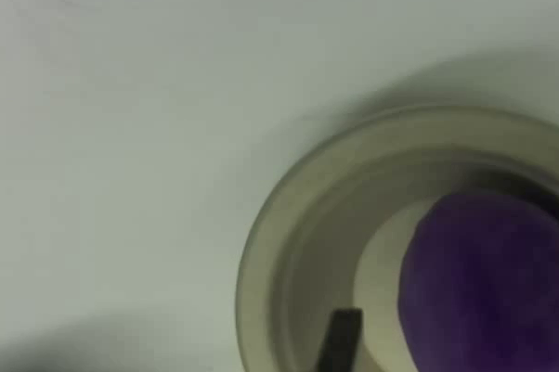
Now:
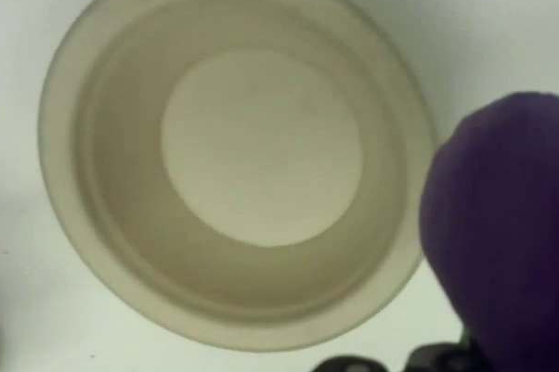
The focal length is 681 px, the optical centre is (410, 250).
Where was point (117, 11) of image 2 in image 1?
[328, 172]
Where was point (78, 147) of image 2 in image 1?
[274, 312]
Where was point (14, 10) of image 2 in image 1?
[211, 168]
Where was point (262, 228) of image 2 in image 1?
out of view
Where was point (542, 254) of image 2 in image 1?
moved
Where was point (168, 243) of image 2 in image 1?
out of view
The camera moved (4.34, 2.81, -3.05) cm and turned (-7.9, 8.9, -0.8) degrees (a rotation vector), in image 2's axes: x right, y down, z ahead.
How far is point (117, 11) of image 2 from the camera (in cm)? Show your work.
Match in image 1: (328, 172)
Lens distortion: small
Without the rotation = (328, 172) rotated by (7.9, -8.9, 0.8) degrees = (216, 68)
Disparity in x = 216 − 117 = 99 px
Pixels from centre = 216 − 410 = -194 px
Depth = (focal length × move right − pixels from centre × move ahead) / disparity = (681 × 4.34 − (-194) × (-3.05)) / 99 = (2955.54 − 591.7) / 99 = 2363.84 / 99 = 23.9 cm
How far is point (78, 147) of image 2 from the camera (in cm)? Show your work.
Match in image 1: (274, 312)
Lens distortion: small
Without the rotation = (274, 312) rotated by (7.9, -8.9, 0.8) degrees = (160, 216)
Disparity in x = 160 − 78 = 82 px
Pixels from centre = 160 − 410 = -250 px
Depth = (focal length × move right − pixels from centre × move ahead) / disparity = (681 × 4.34 − (-250) × (-3.05)) / 82 = (2955.54 − 762.5) / 82 = 2193.04 / 82 = 26.7 cm
